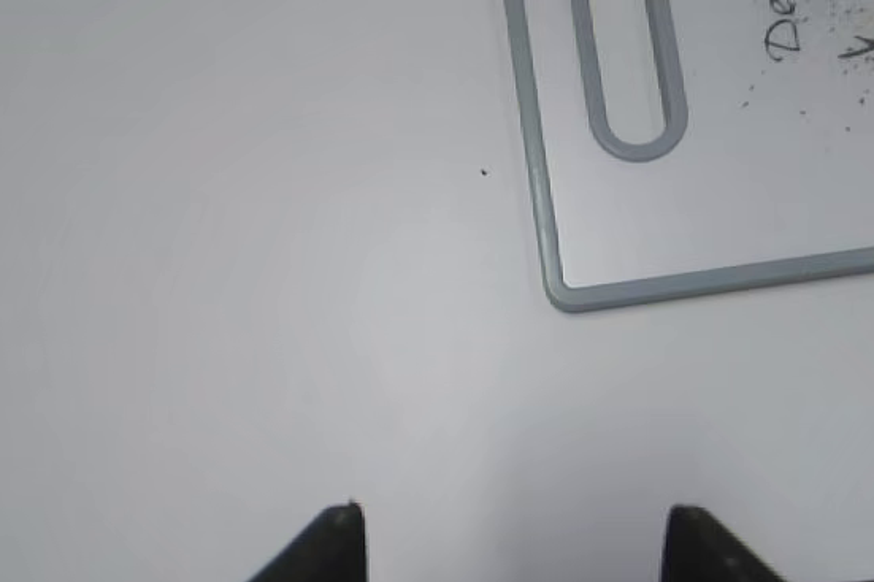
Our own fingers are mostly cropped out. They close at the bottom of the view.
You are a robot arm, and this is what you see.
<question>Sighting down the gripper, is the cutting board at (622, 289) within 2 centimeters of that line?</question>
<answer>no</answer>
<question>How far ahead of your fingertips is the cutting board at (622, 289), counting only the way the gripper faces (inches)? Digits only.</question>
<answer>8.0</answer>
